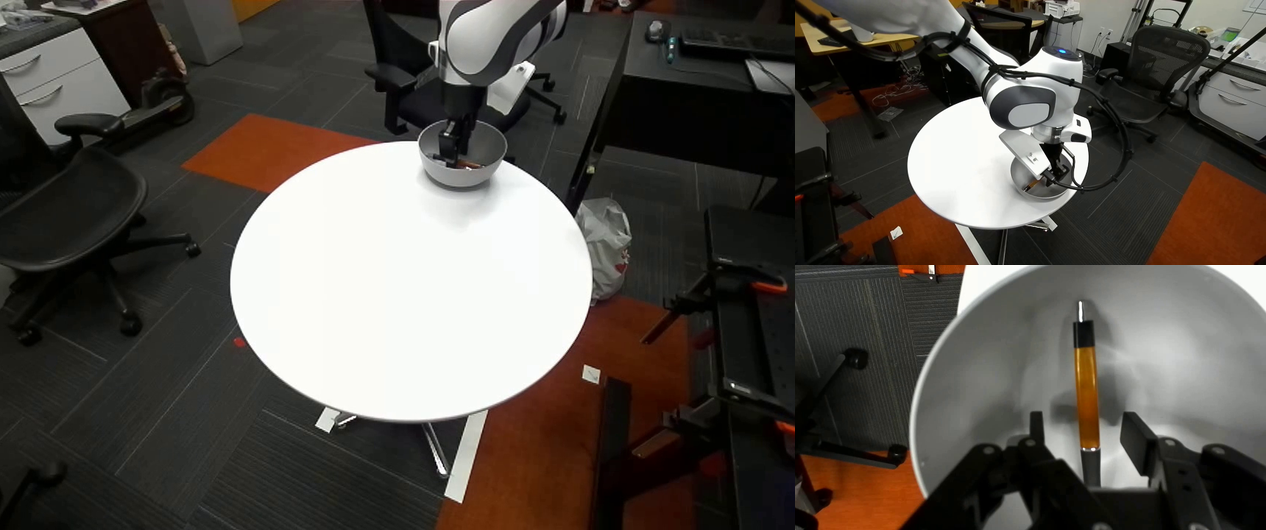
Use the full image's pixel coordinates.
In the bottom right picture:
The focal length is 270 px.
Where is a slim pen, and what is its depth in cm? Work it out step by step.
Position in the image: (1087, 398)
Edge pixels: (1076, 395), (1097, 393)
Span in pixels = √((1097 − 1076)² + (395 − 393)²) = 21 px
Actual span ≈ 1.2 cm
Depth = focal length × actual span / span in pixels = 270 × 1.2 / 21 = 15.4 cm
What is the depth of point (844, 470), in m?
1.073
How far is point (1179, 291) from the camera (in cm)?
11.5
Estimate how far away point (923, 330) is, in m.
0.888
